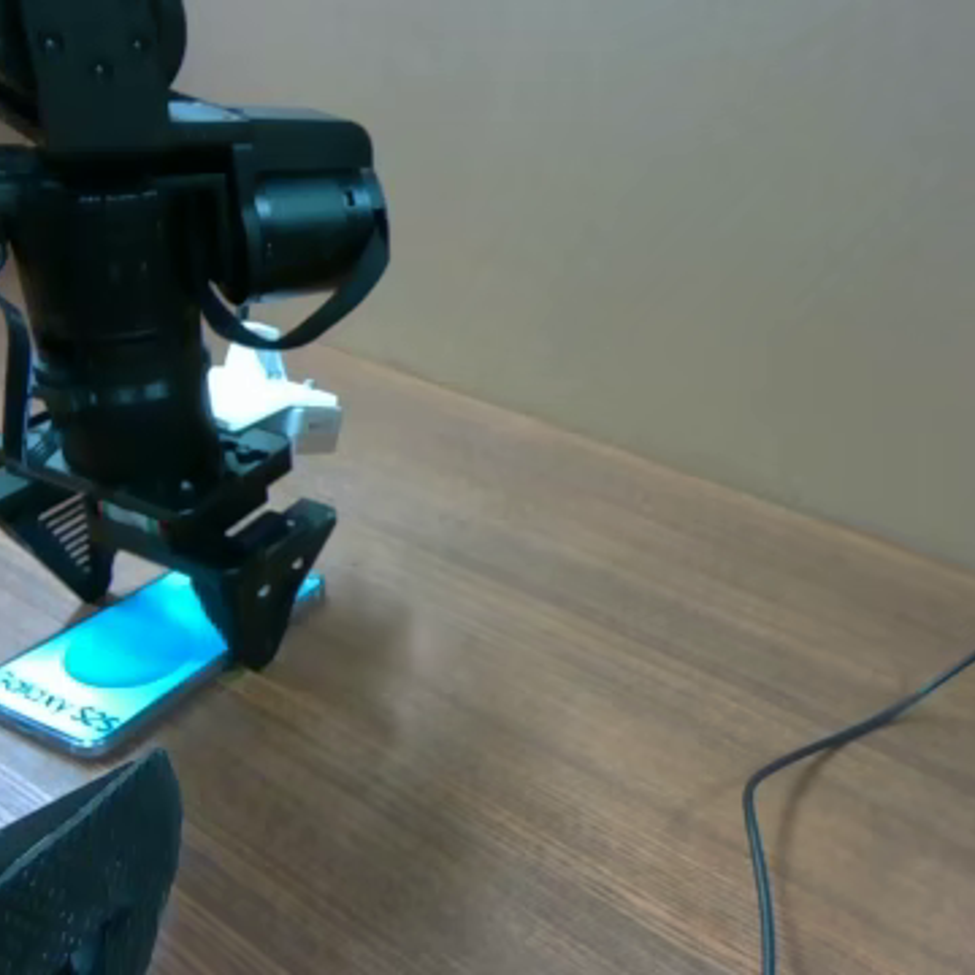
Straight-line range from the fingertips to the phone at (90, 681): 34 centimetres.
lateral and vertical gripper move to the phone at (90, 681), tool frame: 21 centimetres to the left, then 15 centimetres down.
